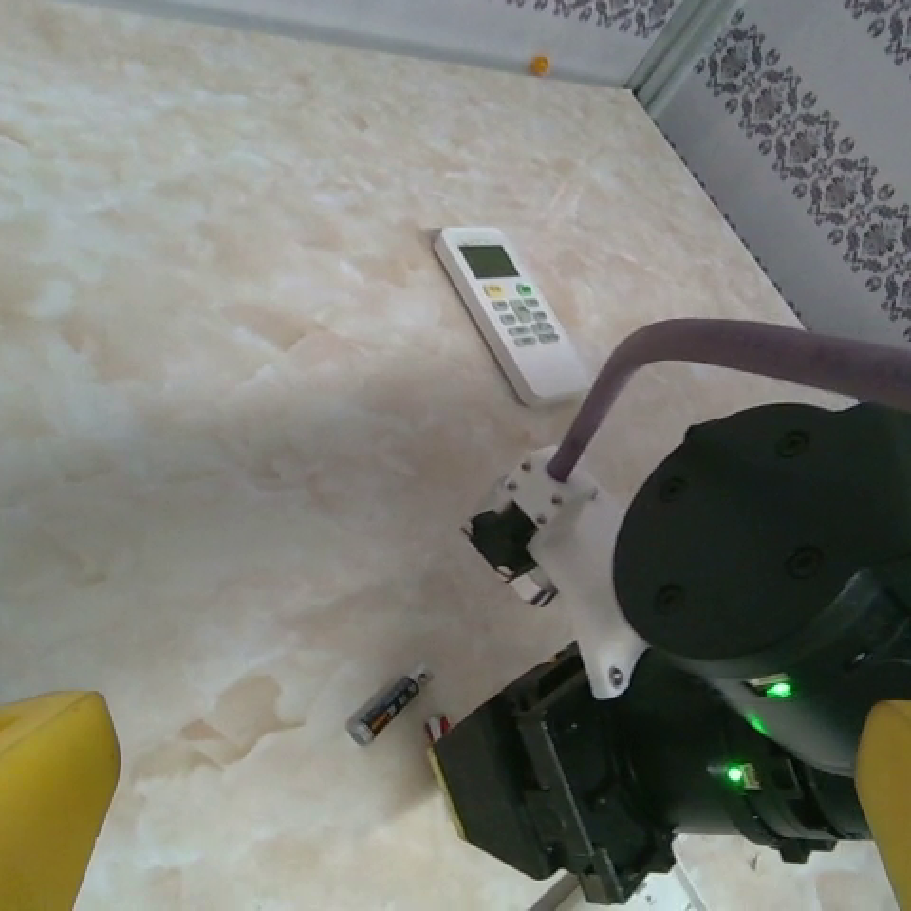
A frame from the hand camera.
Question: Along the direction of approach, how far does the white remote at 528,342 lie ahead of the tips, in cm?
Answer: Still 37.2 centimetres.

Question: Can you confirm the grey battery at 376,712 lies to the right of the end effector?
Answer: no

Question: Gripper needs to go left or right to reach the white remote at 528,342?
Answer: Right!

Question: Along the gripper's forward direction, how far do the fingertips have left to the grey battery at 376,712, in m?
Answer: Looks like 0.156 metres.

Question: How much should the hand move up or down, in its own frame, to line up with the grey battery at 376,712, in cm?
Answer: It's 15.0 centimetres down.

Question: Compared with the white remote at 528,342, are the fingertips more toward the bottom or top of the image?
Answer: The fingertips are nearer the bottom of the image than the white remote at 528,342.

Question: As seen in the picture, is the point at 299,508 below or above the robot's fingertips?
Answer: The point at 299,508 appears above the robot's fingertips in the picture.

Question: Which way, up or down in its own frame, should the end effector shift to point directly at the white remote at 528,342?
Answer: Move the gripper down.

